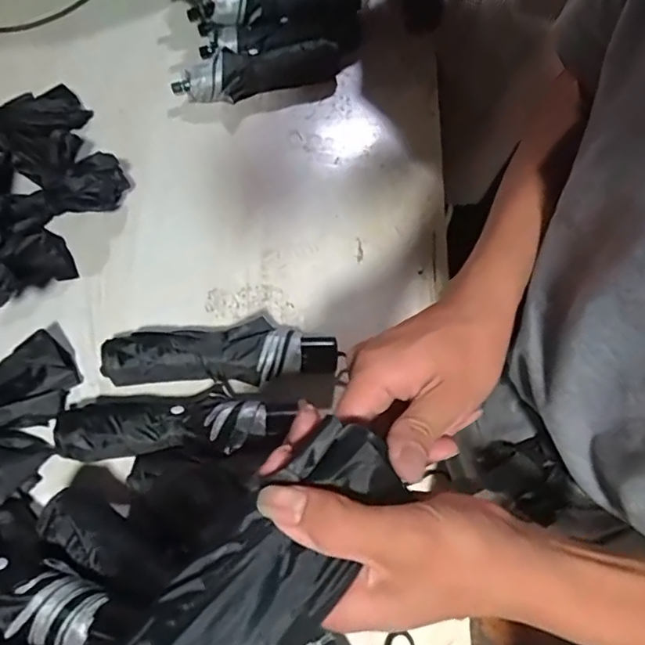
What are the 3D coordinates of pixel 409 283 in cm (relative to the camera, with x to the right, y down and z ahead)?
(10.4, -4.6, 63.2)

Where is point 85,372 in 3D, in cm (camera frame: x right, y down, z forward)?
(-26.0, 5.5, 58.3)

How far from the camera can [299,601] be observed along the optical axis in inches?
9.03

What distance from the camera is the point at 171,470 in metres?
0.492

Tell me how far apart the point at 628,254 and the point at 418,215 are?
0.423 m

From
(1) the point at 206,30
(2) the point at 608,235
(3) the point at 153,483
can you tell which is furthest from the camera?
(1) the point at 206,30

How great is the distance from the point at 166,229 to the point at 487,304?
460 mm

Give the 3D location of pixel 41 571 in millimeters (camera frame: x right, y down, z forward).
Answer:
(-216, 192, 409)

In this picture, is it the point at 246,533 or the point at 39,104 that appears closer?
the point at 246,533

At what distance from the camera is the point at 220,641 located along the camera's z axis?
0.217 meters

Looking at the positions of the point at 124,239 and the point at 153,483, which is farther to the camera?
the point at 124,239

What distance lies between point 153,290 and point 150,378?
0.393 ft

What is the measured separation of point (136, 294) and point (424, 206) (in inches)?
14.43

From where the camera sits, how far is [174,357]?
0.540 meters

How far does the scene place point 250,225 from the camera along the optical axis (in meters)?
0.662

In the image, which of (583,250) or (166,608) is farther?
(583,250)

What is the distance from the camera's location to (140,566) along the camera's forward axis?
43.7 centimetres

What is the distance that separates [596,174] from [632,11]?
0.081m

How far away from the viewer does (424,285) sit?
629mm

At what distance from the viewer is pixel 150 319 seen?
1.979 feet

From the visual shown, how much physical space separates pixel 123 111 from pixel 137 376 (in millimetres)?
390

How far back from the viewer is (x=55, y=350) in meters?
0.551

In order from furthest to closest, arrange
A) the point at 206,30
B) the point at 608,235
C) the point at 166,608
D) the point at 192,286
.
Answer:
the point at 206,30
the point at 192,286
the point at 608,235
the point at 166,608
